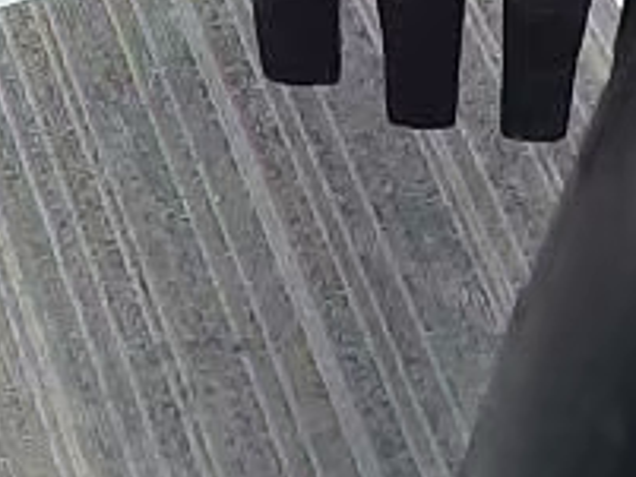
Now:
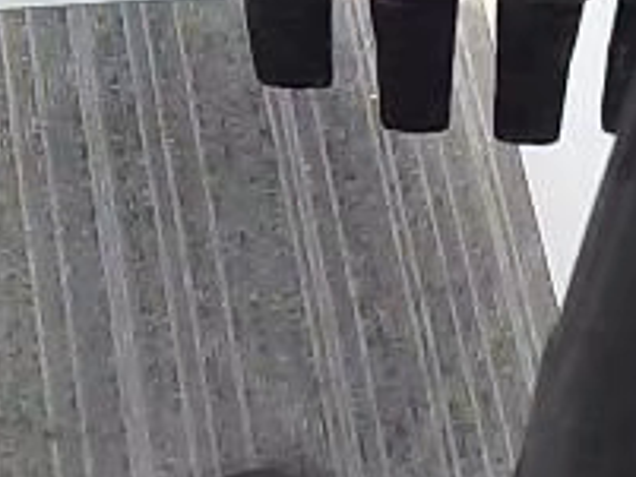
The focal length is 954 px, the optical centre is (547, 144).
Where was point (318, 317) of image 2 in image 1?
[456, 197]
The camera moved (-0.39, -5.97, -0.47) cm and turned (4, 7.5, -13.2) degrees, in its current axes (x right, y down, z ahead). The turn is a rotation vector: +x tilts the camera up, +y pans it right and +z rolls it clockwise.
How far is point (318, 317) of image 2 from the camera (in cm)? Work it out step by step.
In image 1: (456, 197)
Lens distortion: small
Without the rotation = (456, 197) rotated by (-4, -7.5, 13.2) degrees = (310, 228)
Disparity in y = 228 - 317 = -89 px
Pixels from centre = 228 - 144 = 84 px
Depth = (focal length * move down - pixels from centre * move ahead) / disparity = (954 * (-5.97) - 84 * (-0.47)) / (-89) = (-5695.38 - (-39.48)) / (-89) = -5655.9 / (-89) = 63.5 cm
